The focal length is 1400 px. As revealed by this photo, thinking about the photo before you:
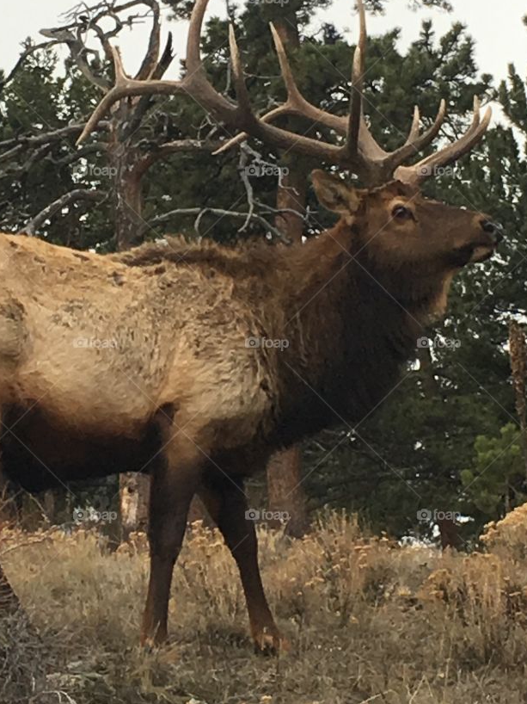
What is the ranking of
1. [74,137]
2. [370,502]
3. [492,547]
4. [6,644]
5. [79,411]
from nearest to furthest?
[6,644] → [79,411] → [492,547] → [74,137] → [370,502]

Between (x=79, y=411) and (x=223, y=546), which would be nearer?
(x=79, y=411)

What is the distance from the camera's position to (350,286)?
7024 millimetres

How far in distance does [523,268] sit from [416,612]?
10.2 meters

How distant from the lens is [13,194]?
15787 millimetres

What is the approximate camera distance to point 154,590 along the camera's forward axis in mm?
6292

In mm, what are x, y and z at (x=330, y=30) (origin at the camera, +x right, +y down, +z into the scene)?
(818, -3910, 16921)

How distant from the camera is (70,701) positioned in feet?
15.4

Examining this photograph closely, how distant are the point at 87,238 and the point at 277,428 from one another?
11.9 metres

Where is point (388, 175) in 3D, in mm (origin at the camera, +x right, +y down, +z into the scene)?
(669, -948, 7489)

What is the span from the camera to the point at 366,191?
7.22 meters

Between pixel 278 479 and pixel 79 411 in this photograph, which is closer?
pixel 79 411

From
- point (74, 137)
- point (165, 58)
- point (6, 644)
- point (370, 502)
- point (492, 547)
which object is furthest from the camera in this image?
point (370, 502)

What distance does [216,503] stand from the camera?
6.79m

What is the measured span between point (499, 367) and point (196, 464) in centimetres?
1172

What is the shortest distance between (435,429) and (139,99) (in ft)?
21.5

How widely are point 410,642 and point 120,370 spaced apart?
1842 millimetres

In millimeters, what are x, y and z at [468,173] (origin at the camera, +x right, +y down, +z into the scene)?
(2493, -2173, 17010)

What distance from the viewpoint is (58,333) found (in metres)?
6.26

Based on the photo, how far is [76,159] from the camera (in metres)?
15.3

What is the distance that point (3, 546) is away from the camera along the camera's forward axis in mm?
6639

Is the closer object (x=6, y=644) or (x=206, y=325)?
(x=6, y=644)

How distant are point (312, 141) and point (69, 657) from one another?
3.23 m
